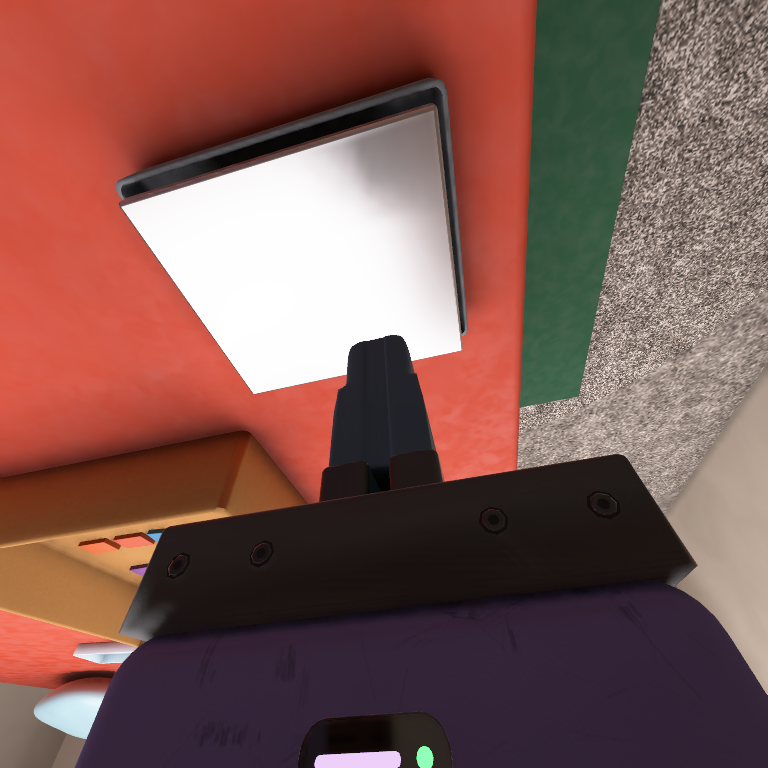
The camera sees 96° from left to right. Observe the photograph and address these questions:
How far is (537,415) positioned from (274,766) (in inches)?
67.06

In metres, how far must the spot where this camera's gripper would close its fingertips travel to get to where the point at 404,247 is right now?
0.163

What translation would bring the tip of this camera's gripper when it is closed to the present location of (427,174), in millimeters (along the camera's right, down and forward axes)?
(27, -136, 95)

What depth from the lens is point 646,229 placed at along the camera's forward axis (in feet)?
3.361

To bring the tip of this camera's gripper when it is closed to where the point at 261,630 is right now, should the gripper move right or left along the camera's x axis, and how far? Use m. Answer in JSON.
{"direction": "left", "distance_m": 0.022}

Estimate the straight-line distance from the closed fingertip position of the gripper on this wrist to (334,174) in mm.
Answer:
167

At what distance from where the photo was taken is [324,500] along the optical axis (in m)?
0.075

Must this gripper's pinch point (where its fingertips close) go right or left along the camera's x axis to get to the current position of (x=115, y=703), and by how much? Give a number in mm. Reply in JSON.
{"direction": "left", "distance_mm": 43}

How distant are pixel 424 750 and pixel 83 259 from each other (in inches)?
16.50

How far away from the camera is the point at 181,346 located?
0.380 meters

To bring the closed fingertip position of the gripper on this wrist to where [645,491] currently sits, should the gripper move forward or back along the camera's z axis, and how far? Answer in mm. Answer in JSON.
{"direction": "back", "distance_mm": 75}

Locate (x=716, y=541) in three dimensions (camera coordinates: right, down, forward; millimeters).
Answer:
(1848, 875, 1900)

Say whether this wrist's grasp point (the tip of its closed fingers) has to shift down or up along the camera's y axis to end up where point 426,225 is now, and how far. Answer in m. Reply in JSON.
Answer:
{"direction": "up", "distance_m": 0.112}

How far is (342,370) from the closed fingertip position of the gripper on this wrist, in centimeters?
21.2

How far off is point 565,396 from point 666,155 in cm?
88.3

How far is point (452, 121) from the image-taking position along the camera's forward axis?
0.832 feet

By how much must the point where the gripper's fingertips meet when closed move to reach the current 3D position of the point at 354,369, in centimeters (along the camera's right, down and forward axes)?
(-1.1, -0.2, -2.3)

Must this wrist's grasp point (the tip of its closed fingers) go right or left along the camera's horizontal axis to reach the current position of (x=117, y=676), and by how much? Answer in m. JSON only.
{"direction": "left", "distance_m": 0.045}

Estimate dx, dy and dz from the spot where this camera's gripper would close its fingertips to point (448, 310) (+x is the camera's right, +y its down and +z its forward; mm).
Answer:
(55, -61, 165)

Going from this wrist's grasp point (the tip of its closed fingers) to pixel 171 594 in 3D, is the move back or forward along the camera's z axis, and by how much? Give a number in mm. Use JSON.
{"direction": "back", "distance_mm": 68}
